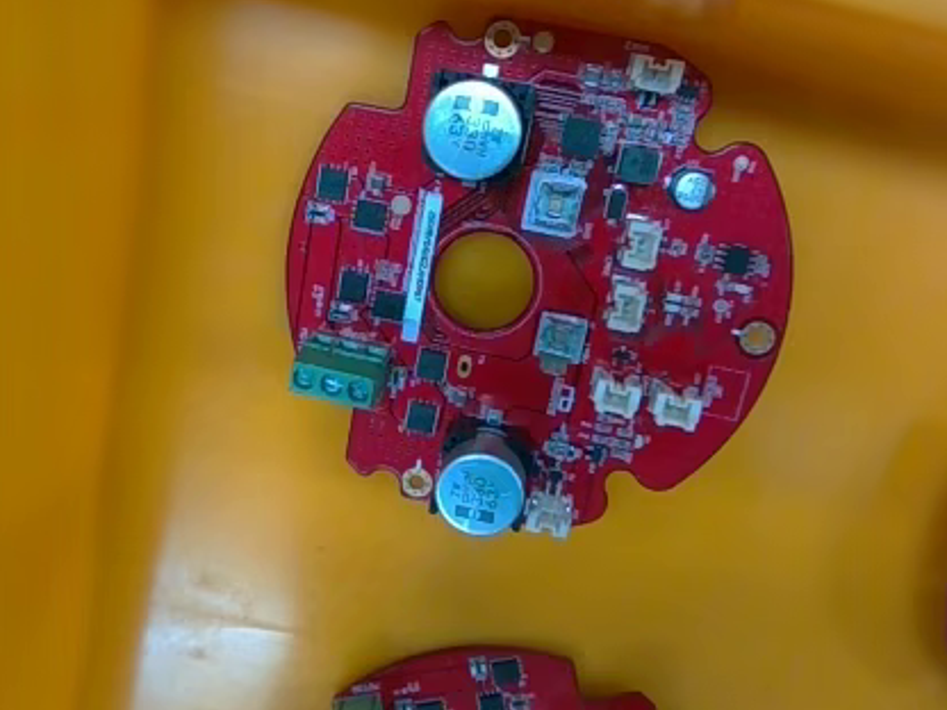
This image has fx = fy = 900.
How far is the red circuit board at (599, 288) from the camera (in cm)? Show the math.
Real size ≈ 9.1 cm
Edge pixels: (291, 227), (785, 326)
Size in the image = √((785 - 291)² + (326 - 227)²) = 504 px
Depth = focal length · real size / size in the image = 900 · 9.1 / 504 = 16.2 cm
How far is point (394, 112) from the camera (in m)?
0.16
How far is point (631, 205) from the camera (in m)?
0.16
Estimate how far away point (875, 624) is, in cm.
19.6
